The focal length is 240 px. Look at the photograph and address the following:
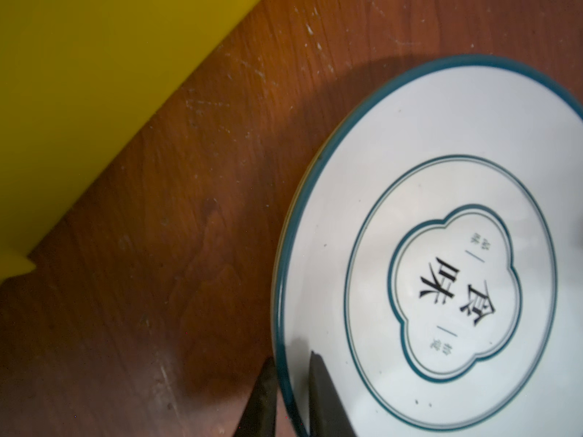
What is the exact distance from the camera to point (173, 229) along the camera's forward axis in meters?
0.11

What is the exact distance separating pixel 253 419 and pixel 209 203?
7.9 cm

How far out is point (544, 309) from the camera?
0.13 m

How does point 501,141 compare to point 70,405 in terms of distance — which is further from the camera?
point 501,141

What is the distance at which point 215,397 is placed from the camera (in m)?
0.11

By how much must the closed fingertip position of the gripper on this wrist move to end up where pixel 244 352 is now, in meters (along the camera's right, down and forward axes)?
(-0.022, 0.006, 0.022)

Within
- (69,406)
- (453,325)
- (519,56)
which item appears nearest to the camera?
(69,406)

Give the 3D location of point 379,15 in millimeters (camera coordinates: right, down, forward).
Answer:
(47, -101, 133)

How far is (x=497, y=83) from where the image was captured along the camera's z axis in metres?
0.12

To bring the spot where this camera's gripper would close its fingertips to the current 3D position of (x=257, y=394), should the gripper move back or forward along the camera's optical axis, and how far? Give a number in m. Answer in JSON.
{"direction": "back", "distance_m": 0.021}

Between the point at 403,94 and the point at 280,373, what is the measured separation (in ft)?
0.38

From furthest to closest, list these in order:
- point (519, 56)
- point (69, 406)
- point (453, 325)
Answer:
point (519, 56) → point (453, 325) → point (69, 406)

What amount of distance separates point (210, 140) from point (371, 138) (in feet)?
0.23

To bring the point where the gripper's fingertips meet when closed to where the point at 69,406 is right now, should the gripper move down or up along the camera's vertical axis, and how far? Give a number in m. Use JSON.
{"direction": "down", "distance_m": 0.018}

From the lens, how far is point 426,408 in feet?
0.38

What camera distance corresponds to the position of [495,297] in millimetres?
129

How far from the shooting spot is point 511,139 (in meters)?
0.12

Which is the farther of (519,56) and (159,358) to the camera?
(519,56)

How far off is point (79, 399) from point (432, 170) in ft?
0.60

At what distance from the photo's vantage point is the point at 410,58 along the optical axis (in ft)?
0.45

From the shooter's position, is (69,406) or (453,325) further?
(453,325)

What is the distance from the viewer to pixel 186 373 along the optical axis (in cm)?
10.8

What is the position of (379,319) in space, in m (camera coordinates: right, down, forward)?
(0.041, 0.045, 0.113)

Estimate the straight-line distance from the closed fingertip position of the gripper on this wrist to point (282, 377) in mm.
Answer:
5

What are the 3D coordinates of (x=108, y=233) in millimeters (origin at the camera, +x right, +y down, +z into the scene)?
(-76, 6, 103)

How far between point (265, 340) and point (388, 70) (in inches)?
5.72

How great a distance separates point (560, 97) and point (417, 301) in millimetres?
123
